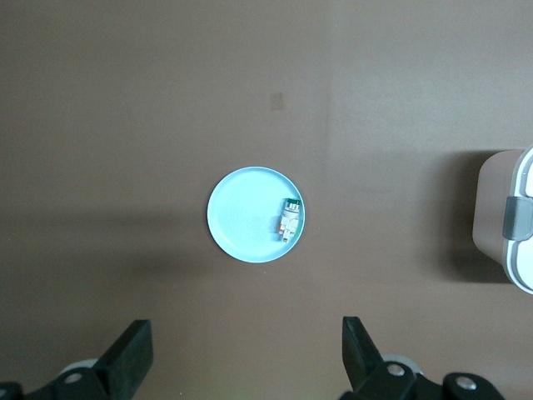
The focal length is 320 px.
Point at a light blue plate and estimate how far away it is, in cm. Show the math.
Location: (246, 217)
Opposite edges: (206, 215), (305, 215)
Apparent size = 305 - 206 = 99 px
True size ≈ 18.8 cm
Depth = focal length × true size / apparent size = 320 × 18.8 / 99 = 60.8 cm
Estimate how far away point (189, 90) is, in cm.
59.8
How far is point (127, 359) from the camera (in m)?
0.124
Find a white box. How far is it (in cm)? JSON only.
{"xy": [507, 217], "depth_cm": 47.2}
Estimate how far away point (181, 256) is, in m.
0.646
